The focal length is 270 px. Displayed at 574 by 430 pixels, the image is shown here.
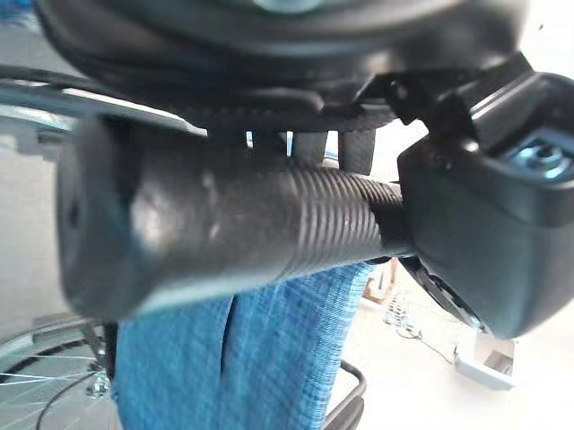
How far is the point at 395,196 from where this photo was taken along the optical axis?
8.4 centimetres

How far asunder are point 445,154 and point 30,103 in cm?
35.8

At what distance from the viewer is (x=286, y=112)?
0.227 ft

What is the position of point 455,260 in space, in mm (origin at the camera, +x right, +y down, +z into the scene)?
(45, 11, 78)

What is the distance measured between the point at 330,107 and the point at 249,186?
0.106ft

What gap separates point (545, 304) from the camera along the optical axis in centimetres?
7.1

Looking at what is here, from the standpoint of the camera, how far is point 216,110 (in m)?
0.064

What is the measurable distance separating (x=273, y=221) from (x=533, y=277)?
0.213 ft

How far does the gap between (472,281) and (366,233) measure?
3.4 cm

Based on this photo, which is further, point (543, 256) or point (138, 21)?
point (543, 256)

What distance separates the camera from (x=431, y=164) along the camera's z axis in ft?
0.220

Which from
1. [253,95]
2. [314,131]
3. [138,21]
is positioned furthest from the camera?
[314,131]

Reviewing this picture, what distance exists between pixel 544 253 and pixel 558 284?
0.49 inches

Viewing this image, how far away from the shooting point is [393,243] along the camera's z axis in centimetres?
8.4

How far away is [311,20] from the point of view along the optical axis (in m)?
0.043

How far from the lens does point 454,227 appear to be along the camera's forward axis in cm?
7.3

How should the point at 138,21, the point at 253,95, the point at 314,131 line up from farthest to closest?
1. the point at 314,131
2. the point at 253,95
3. the point at 138,21

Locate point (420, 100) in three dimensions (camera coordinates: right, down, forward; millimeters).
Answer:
(28, -29, 63)

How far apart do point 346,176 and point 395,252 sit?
31 mm

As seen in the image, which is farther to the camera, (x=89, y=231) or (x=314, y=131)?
(x=314, y=131)

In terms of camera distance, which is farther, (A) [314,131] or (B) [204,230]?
(A) [314,131]

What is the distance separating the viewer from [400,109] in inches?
2.71

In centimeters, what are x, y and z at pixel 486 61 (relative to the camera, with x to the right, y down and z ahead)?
(4.0, -3.5, 5.8)
